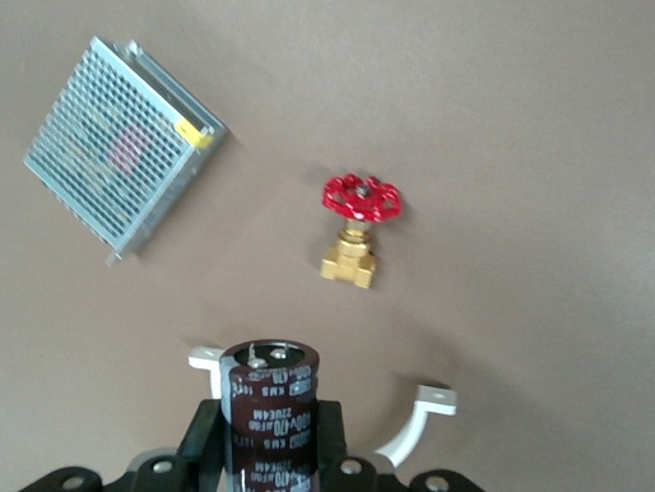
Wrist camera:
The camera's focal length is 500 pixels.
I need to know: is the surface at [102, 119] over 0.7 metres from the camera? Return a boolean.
false
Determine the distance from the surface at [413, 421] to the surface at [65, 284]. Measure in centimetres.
Around 30.7 centimetres, point to point.
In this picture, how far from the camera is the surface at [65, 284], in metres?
Depth: 0.411 metres.
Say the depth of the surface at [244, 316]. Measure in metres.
Somewhere near 0.385 metres.
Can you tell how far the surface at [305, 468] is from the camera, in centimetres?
14.4 centimetres from the camera.
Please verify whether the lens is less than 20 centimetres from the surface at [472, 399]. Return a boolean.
false
